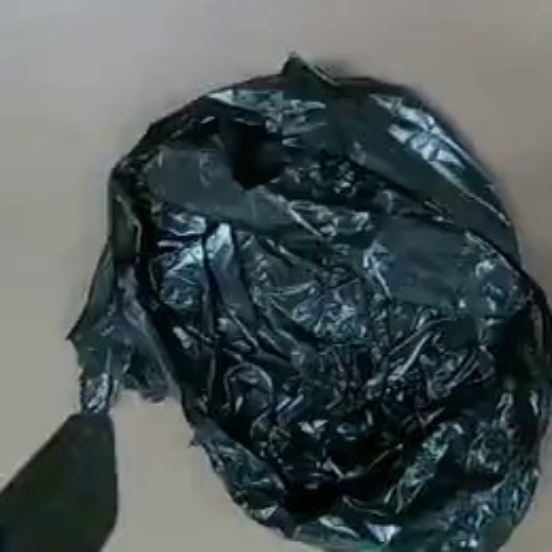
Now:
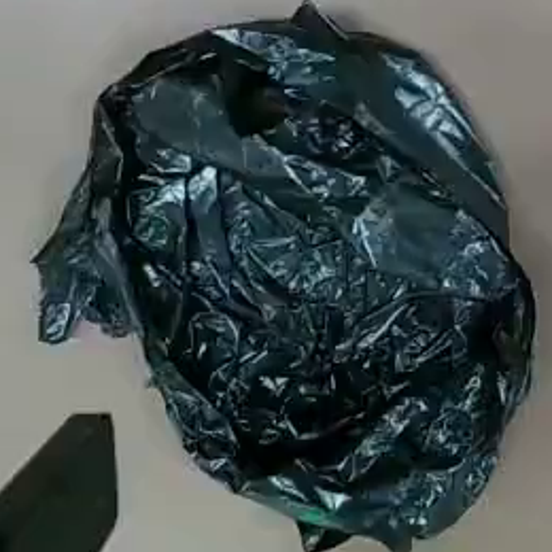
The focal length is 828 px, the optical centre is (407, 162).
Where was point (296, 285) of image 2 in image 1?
[321, 328]
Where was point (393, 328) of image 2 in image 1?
[421, 357]
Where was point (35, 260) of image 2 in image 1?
[69, 336]
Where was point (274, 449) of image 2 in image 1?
[321, 491]
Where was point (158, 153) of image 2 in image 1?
[173, 218]
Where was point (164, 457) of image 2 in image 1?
[218, 515]
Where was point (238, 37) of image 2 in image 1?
[233, 97]
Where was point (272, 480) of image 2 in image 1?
[322, 521]
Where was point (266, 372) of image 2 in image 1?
[303, 417]
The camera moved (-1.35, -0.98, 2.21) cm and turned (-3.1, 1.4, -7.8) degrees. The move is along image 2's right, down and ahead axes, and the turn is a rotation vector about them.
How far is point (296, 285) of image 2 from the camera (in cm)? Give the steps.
Match in image 1: (321, 328)
Lens distortion: small
Without the rotation = (321, 328) rotated by (3.1, -1.4, 7.8) degrees = (283, 268)
Disparity in y = 268 - 285 = -17 px
Pixels from centre = 268 - 162 = 106 px
Depth = (focal length · move down - pixels from centre · move ahead) / disparity = (828 · (-0.98) - 106 · 2.21) / (-17) = (-811.44 - 234.26) / (-17) = -1045.7 / (-17) = 61.5 cm
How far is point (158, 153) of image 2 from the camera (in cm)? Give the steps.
Match in image 1: (173, 218)
Lens distortion: small
Without the rotation = (173, 218) rotated by (3.1, -1.4, 7.8) degrees = (149, 140)
Disparity in y = 140 - 153 = -13 px
Pixels from centre = 140 - 162 = -22 px
Depth = (focal length · move down - pixels from centre · move ahead) / disparity = (828 · (-0.98) - (-22) · 2.21) / (-13) = (-811.44 - (-48.62)) / (-13) = -762.82 / (-13) = 58.7 cm
